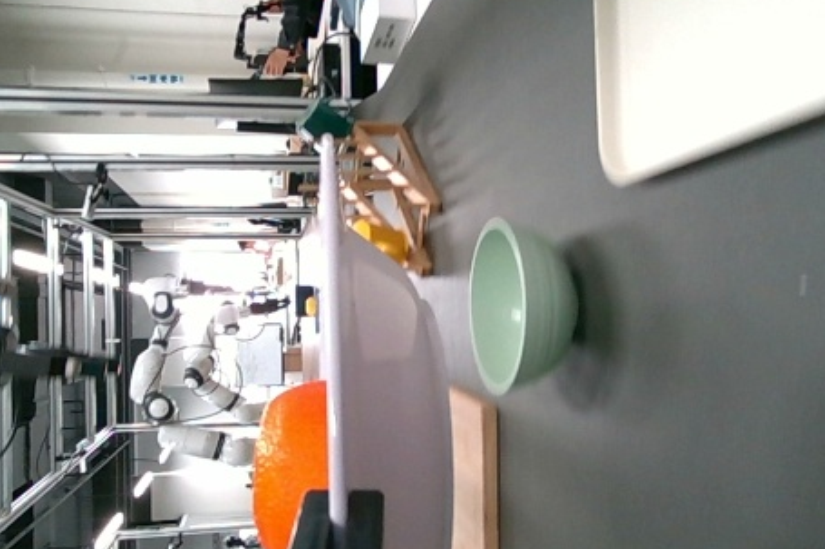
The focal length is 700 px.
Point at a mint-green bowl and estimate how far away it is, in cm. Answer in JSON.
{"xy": [537, 327], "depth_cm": 48.6}
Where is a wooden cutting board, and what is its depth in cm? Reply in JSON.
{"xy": [472, 414], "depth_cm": 74.1}
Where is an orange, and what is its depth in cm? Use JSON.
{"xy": [291, 464], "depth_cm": 21.8}
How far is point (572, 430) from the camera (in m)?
0.539
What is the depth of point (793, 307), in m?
0.313
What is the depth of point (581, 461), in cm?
52.6
